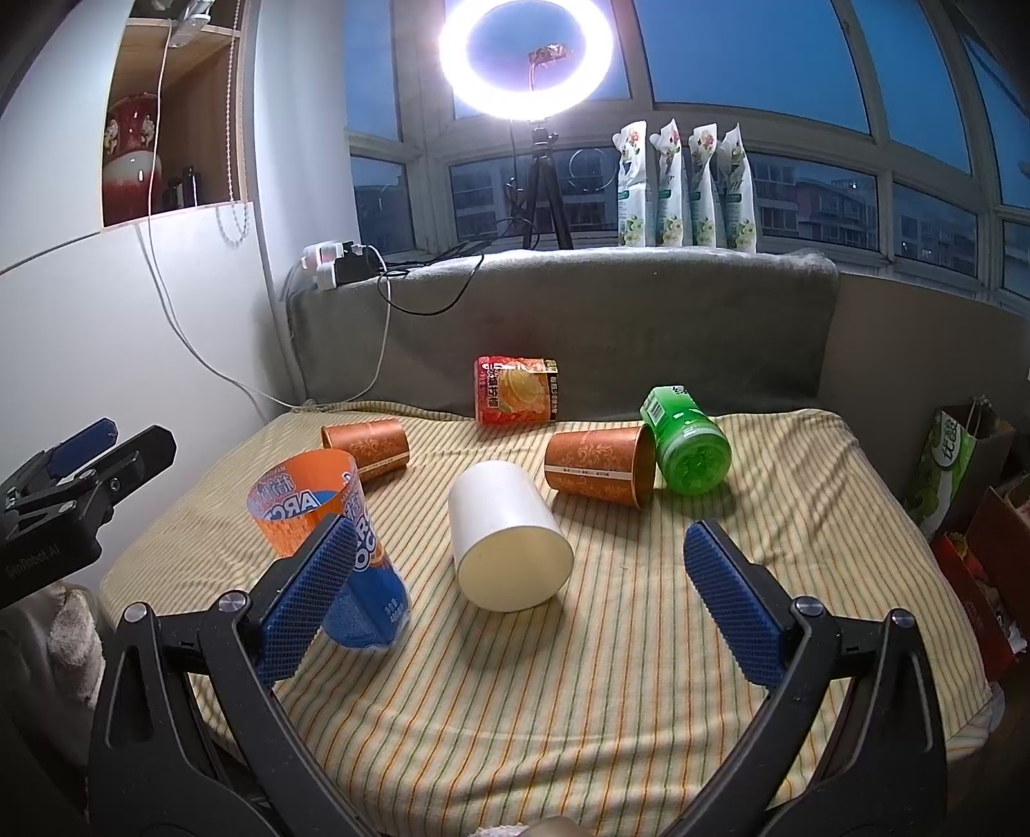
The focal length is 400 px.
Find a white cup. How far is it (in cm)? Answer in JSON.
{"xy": [508, 548], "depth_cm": 21.8}
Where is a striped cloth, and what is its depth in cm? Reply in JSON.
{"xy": [579, 675], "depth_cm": 18.7}
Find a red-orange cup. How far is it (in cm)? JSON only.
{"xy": [515, 389], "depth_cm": 44.9}
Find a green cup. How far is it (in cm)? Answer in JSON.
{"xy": [685, 442], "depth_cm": 30.1}
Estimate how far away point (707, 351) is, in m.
0.456
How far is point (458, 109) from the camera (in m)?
1.017
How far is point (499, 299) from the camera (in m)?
0.491
